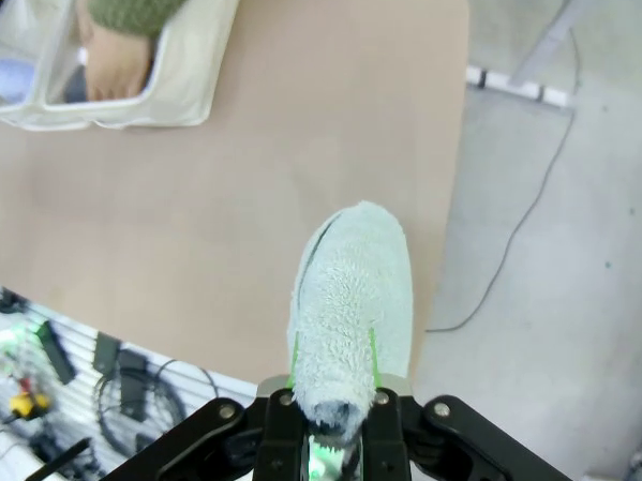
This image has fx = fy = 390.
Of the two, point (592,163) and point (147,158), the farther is point (592,163).
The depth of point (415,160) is 17.9 inches.
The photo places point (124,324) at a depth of 21.1 inches.
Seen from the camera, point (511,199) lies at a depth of 50.0 inches.
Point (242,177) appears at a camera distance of 19.5 inches.
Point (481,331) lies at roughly 51.0 inches from the camera.
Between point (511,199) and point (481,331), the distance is 19.1 inches.
